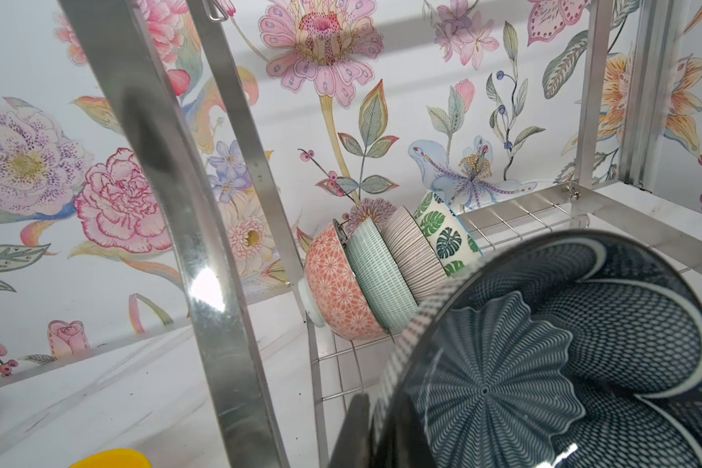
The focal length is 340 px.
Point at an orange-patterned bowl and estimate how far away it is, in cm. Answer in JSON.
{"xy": [340, 299], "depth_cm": 28.3}
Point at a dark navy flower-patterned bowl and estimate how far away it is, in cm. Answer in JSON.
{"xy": [556, 366], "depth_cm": 12.4}
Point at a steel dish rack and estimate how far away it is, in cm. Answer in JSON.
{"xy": [127, 54], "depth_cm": 11.6}
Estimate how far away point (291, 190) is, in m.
0.494
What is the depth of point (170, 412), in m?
0.350
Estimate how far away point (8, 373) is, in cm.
47.4
